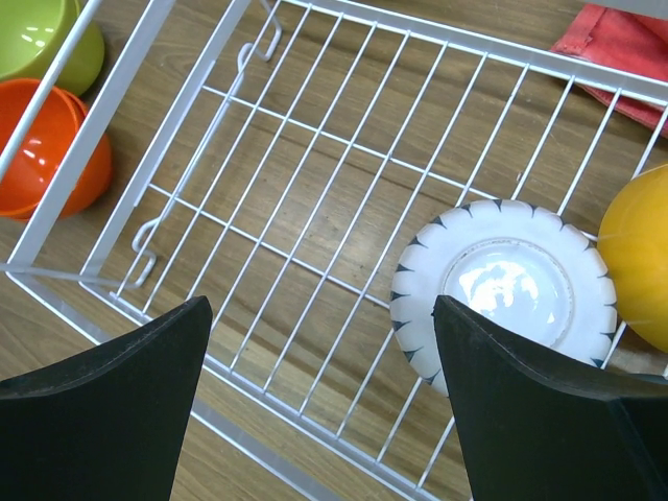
Q: Which half of the photo would you search to find the white bowl seen at (504, 256), left or right?
A: right
Q: Moving sideways, through which edge could the white bowl seen at (504, 256) leave the frame after the shorter trip: left or right?
A: right
